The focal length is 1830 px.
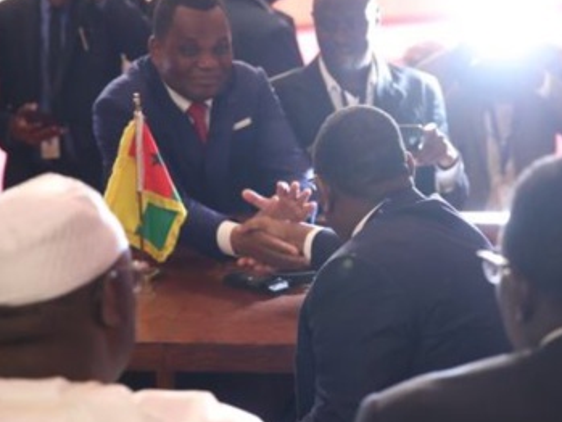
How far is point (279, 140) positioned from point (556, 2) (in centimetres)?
901

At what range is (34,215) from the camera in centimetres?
235

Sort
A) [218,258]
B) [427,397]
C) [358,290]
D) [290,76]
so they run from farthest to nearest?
1. [290,76]
2. [218,258]
3. [358,290]
4. [427,397]

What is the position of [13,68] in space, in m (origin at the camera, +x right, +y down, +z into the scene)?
(-0.82, -0.44, 5.67)

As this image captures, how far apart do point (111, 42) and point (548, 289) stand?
3800 mm

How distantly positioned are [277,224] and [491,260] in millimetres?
1642

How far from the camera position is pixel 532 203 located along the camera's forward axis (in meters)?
2.11

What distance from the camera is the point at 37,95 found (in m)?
5.68

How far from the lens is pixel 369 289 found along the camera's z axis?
124 inches

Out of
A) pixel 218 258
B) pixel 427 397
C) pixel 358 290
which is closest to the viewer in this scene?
pixel 427 397

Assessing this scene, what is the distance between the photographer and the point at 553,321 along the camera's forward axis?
6.80 ft

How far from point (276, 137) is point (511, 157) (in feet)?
3.54

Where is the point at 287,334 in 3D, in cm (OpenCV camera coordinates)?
(1, 25, 375)

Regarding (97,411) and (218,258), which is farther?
(218,258)

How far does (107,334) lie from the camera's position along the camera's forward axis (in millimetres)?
2354

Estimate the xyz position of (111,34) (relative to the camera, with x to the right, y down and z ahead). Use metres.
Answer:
(-0.53, -0.55, 5.74)

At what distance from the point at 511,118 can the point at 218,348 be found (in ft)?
6.85

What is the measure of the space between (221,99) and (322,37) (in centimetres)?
57

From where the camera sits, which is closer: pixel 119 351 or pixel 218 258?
pixel 119 351

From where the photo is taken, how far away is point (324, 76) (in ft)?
16.9

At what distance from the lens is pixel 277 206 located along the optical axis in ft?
13.6

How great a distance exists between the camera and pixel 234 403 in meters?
4.16

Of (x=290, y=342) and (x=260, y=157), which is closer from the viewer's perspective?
(x=290, y=342)
